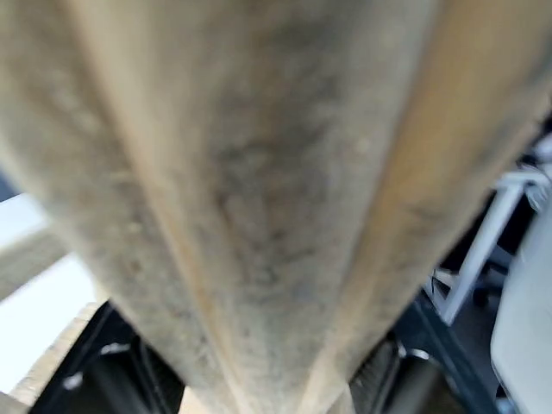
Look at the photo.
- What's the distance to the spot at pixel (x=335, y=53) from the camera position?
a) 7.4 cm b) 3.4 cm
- b)
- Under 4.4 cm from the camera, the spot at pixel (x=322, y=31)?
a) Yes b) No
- a)
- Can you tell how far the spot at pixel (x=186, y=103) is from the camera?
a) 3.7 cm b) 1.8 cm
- a)
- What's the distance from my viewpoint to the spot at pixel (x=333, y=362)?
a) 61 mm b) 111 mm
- a)
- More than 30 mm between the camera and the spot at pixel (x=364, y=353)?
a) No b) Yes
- b)
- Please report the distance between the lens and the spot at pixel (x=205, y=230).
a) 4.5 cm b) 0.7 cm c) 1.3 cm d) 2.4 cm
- a)
